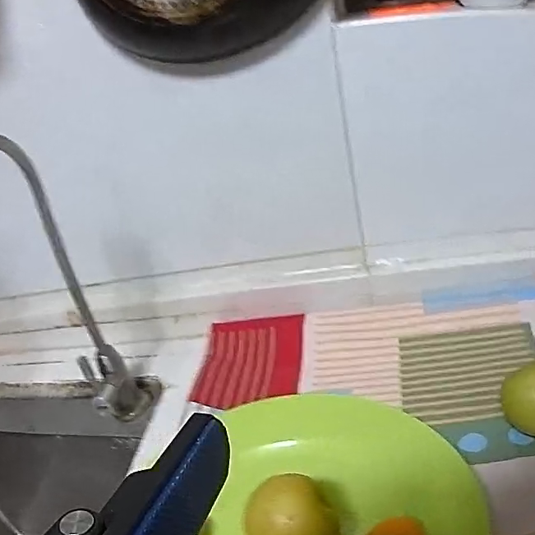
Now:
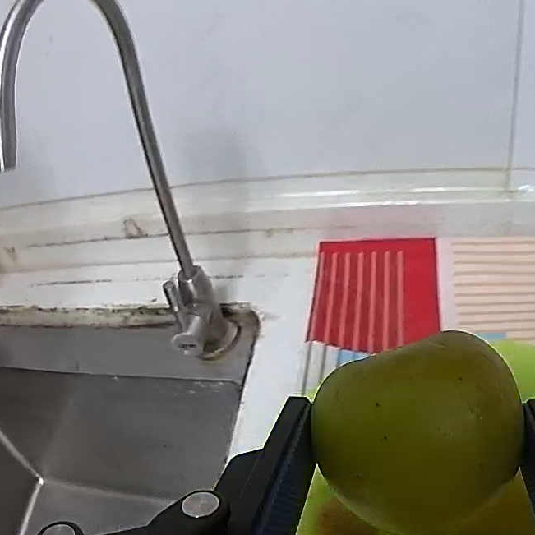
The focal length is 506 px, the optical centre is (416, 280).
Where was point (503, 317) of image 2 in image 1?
[354, 377]
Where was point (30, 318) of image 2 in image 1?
[1, 392]
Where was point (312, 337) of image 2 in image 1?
[193, 399]
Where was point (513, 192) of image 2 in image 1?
[370, 267]
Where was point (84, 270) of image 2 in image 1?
[42, 353]
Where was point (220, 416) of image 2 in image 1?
[129, 465]
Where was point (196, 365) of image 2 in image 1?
[115, 425]
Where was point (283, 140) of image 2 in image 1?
[177, 240]
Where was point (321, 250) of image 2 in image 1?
[213, 330]
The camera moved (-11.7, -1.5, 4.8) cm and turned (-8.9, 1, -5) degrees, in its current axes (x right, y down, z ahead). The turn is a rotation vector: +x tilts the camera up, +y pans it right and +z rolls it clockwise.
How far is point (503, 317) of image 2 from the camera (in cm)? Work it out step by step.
Same point in image 1: (354, 377)
Lens distortion: small
Corrected for the turn = (354, 377) rotated by (8.9, -1, 5) degrees = (341, 291)
Parallax in x = 341 - 503 = -162 px
Pixels from centre = 341 - 416 = -75 px
Depth = (focal length * move right - pixels from centre * move ahead) / parallax = (506 * (-11.7) - (-75) * 4.8) / (-162) = (-5920.2 - (-360)) / (-162) = -5560.2 / (-162) = 34.3 cm
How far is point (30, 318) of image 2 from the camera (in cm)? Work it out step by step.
Same point in image 1: (1, 392)
Lens distortion: too large to triangulate
Depth by eye ~ 35.2 cm
